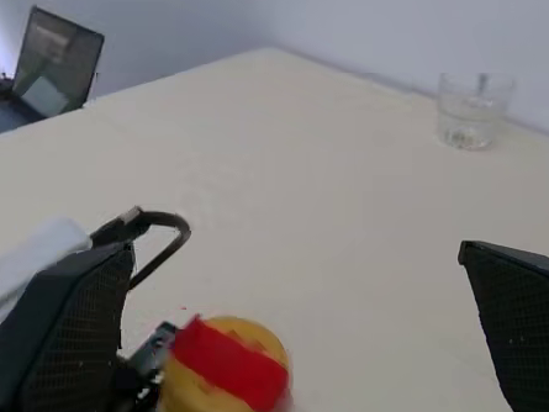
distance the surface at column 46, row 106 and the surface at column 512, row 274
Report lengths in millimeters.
1058 millimeters.
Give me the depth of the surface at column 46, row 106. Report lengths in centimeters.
98.4 centimeters.
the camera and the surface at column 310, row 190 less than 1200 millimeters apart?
Yes.
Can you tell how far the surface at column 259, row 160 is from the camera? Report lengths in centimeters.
57.6 centimeters.
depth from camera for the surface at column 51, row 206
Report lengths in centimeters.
50.5 centimeters.
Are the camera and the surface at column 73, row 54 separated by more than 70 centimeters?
Yes.
